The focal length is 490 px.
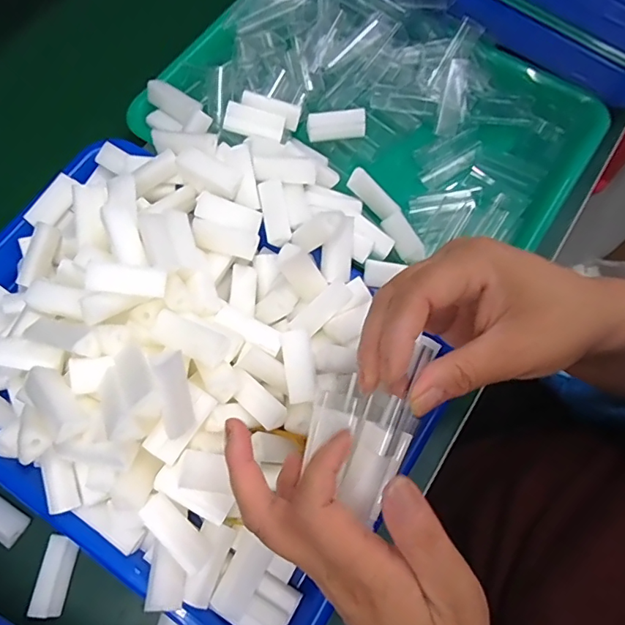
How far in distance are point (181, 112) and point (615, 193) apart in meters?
1.442

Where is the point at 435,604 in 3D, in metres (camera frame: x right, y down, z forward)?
(0.049, 0.117, 0.192)

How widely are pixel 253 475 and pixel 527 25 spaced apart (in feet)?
1.420

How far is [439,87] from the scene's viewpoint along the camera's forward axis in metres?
0.439

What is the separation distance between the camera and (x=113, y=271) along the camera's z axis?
279mm

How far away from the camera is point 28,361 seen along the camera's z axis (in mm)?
280

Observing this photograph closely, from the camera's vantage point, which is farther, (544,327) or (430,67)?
(430,67)

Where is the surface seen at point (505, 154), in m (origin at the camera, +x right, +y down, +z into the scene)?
(0.156, -0.128, 0.427)

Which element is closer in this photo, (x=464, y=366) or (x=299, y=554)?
(x=299, y=554)

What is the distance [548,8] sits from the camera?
418 mm

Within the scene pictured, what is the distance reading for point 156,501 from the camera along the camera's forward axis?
26.0 cm

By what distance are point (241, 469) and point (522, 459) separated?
0.817 ft

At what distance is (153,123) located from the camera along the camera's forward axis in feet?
1.295

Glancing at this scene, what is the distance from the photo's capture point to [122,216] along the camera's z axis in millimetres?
303

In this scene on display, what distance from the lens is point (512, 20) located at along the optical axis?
442 millimetres

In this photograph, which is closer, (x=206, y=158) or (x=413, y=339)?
(x=413, y=339)

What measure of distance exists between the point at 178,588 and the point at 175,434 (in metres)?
0.089

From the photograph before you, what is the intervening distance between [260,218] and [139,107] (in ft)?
0.504

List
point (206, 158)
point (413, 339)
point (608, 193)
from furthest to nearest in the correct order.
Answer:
point (608, 193) → point (206, 158) → point (413, 339)

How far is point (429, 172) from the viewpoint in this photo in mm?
425

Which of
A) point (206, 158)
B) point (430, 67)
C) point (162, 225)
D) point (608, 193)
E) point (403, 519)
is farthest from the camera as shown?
point (608, 193)

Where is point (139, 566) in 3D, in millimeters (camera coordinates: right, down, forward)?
(-101, 148, 267)

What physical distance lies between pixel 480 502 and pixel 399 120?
12.40 inches
